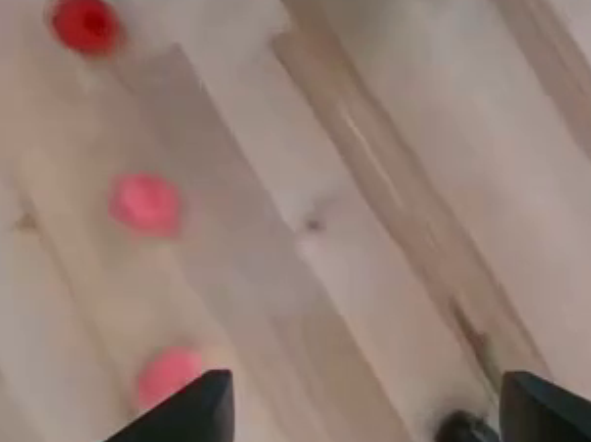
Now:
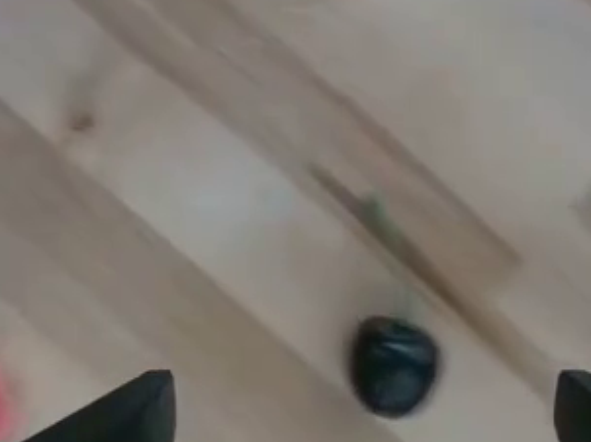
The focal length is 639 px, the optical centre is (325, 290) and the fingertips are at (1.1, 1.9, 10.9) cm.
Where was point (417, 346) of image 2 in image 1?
[488, 437]
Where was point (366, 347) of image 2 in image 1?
[453, 429]
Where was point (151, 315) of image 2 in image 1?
[311, 364]
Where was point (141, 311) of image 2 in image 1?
[306, 359]
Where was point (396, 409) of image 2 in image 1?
out of view
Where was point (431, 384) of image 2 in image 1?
out of view
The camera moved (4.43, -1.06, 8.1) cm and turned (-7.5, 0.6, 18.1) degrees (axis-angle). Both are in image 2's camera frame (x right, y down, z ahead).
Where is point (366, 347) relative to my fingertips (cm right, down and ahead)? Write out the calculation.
In image 1: (453, 429)
Lens distortion: small
Corrected for the turn = (453, 429) rotated by (7.5, -0.6, -18.1) degrees = (467, 300)
Disparity in x = 467 − 366 = 101 px
Pixels from centre = 467 − 325 = 142 px
Depth = (focal length × move right − pixels from centre × move ahead) ÷ disparity = (639 × 4.43 − 142 × 8.1) ÷ 101 = (2830.77 − 1150.2) ÷ 101 = 1680.57 ÷ 101 = 16.6 cm
Right of the camera = (x − centre x) × depth ÷ focal length = (366 − 325) × 16.6 ÷ 639 = 1.1 cm
Down from the camera = (y − centre y) × depth ÷ focal length = (347 − 290) × 16.6 ÷ 639 = 1.5 cm
From the fingertips = (right, down, depth) − fingertips = (1.1, 1.5, 16.6) − (1.1, 1.9, 10.9) = (0.0, -0.4, 5.7) cm
Is that point where the fingertips would close? no
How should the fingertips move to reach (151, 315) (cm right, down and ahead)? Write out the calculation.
In image 1: (311, 364)
Lens distortion: small
Corrected for the turn = (311, 364) rotated by (7.5, -0.6, -18.1) degrees = (315, 283)
Disparity in x = 315 − 151 = 164 px
Pixels from centre = 315 − 325 = -10 px
Depth = (focal length × move right − pixels from centre × move ahead) ÷ disparity = (639 × 4.43 − (-10) × 8.1) ÷ 164 = (2830.77 − (-81)) ÷ 164 = 2911.77 ÷ 164 = 17.8 cm
Right of the camera = (x − centre x) × depth ÷ focal length = (151 − 325) × 17.8 ÷ 639 = -4.8 cm
Down from the camera = (y − centre y) × depth ÷ focal length = (315 − 290) × 17.8 ÷ 639 = 0.7 cm
From the fingertips = (right, down, depth) − fingertips = (-4.8, 0.7, 17.8) − (1.1, 1.9, 10.9) = (-5.9, -1.2, 6.9) cm
Is that point where the fingertips would close? no
